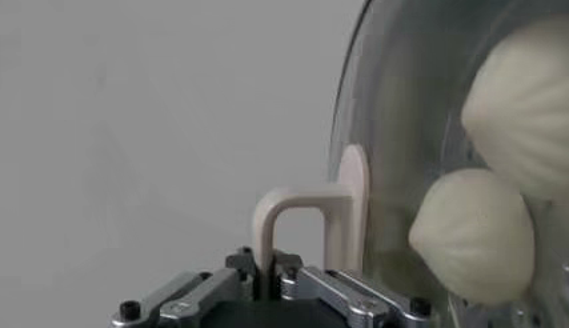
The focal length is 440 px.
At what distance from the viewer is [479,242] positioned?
0.806ft

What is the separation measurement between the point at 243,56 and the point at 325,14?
4.25 inches

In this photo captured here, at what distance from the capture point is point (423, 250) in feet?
0.89

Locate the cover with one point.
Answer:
[395, 95]

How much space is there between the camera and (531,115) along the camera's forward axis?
0.18 metres

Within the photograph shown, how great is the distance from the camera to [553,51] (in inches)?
7.34

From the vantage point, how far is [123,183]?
0.51 metres

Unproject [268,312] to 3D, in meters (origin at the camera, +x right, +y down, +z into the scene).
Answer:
(-0.007, 0.057, 0.170)

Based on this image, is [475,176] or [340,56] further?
[340,56]

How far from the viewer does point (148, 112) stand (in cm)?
50.8

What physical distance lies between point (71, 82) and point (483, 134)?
0.45 meters

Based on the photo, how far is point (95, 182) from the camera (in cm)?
50.8

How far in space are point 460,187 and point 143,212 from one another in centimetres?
37.9

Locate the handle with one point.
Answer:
[321, 218]

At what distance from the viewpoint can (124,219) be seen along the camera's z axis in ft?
1.70

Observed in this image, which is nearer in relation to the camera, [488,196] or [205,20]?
[488,196]

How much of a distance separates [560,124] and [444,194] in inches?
3.70

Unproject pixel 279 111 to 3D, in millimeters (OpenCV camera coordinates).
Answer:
(-8, -63, 529)
